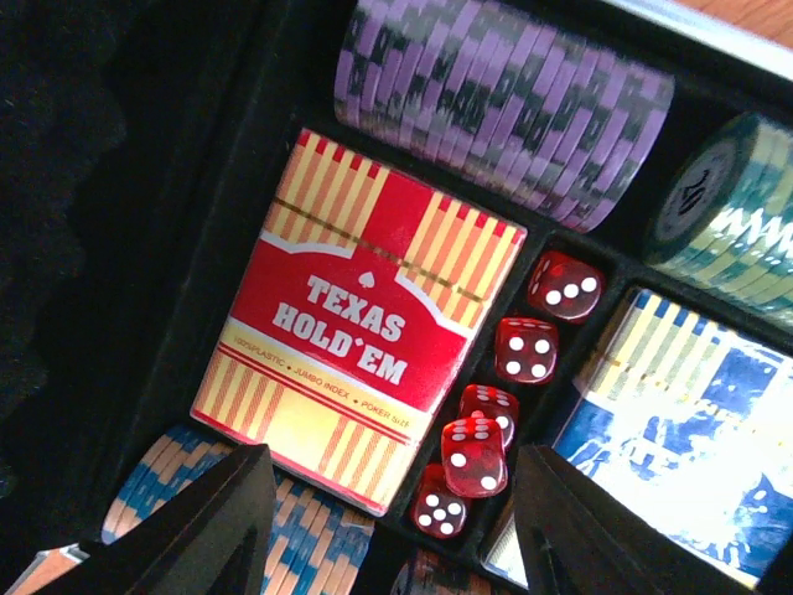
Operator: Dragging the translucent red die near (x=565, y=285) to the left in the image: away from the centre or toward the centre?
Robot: Toward the centre.
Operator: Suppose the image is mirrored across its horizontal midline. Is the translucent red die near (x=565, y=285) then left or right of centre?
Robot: Right.
